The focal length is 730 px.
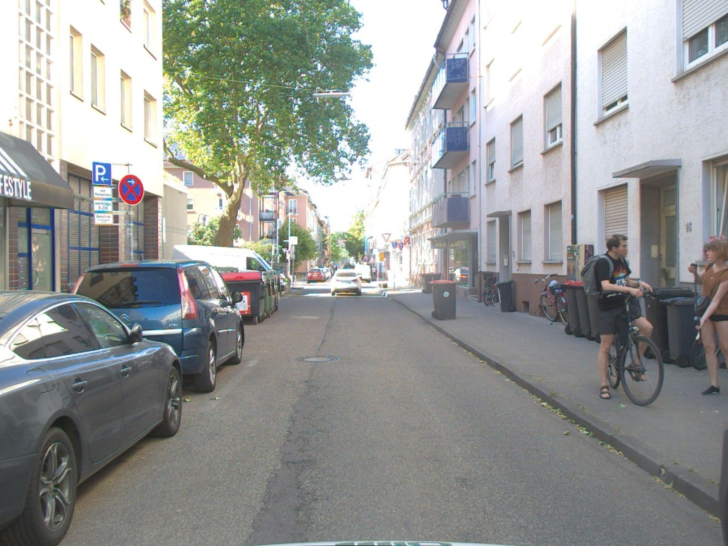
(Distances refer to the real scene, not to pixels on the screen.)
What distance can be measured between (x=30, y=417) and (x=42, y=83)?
44.3ft

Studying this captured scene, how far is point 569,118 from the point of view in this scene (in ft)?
56.4

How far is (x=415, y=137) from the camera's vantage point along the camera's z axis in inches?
2134

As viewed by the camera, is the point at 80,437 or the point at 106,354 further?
the point at 106,354

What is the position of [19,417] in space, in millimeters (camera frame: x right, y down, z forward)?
(-1691, 678, 3595)

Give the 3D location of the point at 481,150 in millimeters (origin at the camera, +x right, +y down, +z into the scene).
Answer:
(4482, -4458, 28122)

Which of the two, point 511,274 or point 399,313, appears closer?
point 511,274

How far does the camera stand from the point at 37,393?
155 inches

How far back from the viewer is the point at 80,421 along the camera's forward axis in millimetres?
4415

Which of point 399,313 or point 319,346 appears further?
point 399,313

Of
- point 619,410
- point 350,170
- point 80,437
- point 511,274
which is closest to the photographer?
point 80,437

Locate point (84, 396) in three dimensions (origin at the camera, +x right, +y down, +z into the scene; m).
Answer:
(-1.76, 0.74, 4.60)

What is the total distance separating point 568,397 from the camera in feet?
27.3

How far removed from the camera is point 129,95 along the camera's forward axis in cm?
2143

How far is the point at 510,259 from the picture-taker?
23064 mm

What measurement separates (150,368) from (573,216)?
12.7 meters

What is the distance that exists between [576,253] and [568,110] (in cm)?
351

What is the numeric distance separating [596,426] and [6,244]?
1091cm

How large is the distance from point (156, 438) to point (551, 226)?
14.6 m

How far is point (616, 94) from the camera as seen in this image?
14.6 meters

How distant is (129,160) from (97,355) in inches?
680

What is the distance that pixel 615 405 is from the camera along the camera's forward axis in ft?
25.7

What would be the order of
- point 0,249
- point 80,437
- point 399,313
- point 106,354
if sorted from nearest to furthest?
point 80,437 < point 106,354 < point 0,249 < point 399,313
